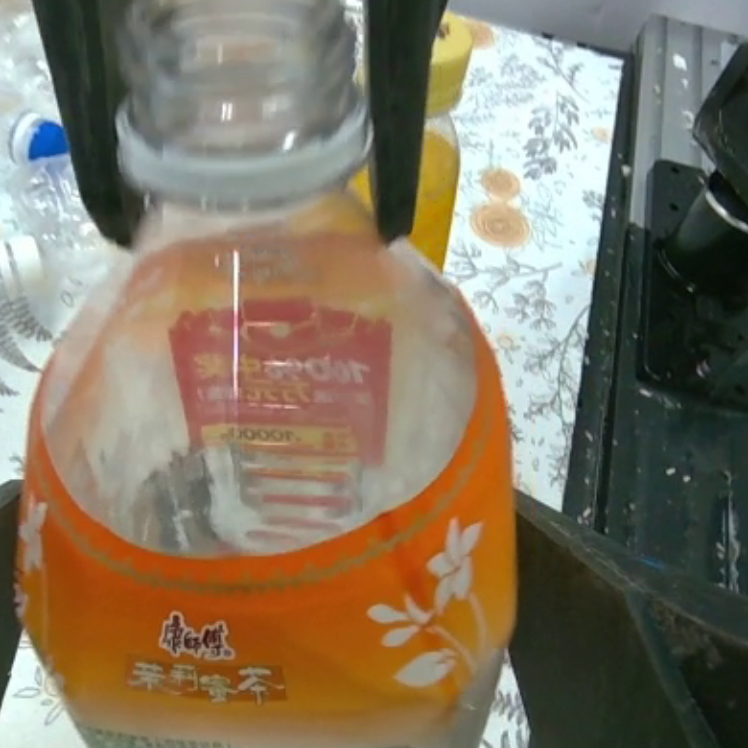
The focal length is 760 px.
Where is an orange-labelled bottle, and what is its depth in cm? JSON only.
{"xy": [267, 557], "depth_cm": 9.3}
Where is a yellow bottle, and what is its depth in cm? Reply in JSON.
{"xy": [453, 43], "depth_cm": 20.7}
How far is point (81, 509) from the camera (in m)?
0.101
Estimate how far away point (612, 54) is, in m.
0.614
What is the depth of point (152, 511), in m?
0.098
